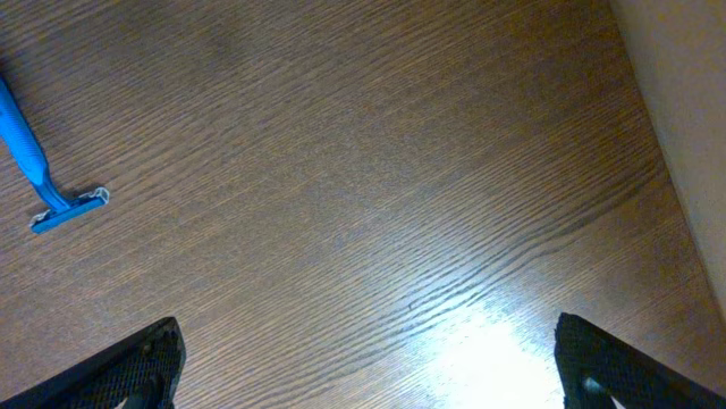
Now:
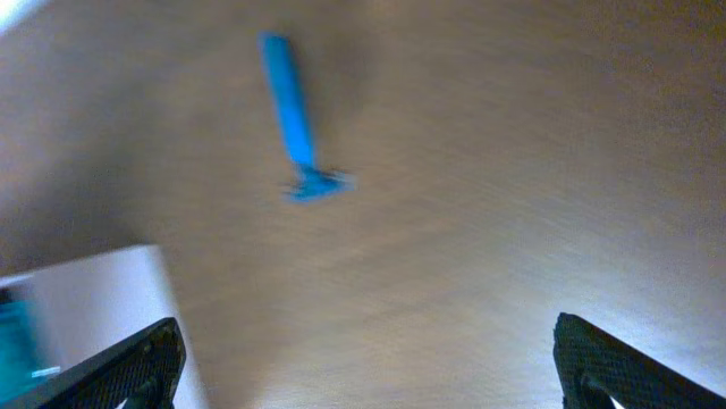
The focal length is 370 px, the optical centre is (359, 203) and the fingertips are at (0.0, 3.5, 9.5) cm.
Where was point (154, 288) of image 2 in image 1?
out of view
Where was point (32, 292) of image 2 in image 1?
out of view
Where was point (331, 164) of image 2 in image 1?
[78, 178]
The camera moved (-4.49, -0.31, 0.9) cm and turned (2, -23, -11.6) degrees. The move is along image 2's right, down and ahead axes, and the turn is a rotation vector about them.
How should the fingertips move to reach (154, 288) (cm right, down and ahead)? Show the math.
Same point in image 1: out of view, so can't triangulate
Depth ≈ 29.2 cm
Right of the camera = (x - centre x) × depth / focal length = (154 - 359) × 29.2 / 370 = -16.2 cm
Down from the camera = (y - centre y) × depth / focal length = (288 - 203) × 29.2 / 370 = 6.7 cm
Offset = (right, down, depth) - fingertips = (-16.2, 6.7, 29.2) - (0.0, 3.5, 9.5) = (-16.2, 3.2, 19.7) cm
Between the fingers? no
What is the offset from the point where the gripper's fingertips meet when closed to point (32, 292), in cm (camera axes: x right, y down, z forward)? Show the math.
Same point in image 1: out of view, so can't triangulate
Depth ≈ 21.5 cm
Right of the camera ≈ -19.3 cm
Down from the camera ≈ 5.2 cm
Offset = (right, down, depth) - fingertips = (-19.3, 5.2, 21.5) - (0.0, 3.5, 9.5) = (-19.3, 1.7, 12.0) cm
Between the fingers? no
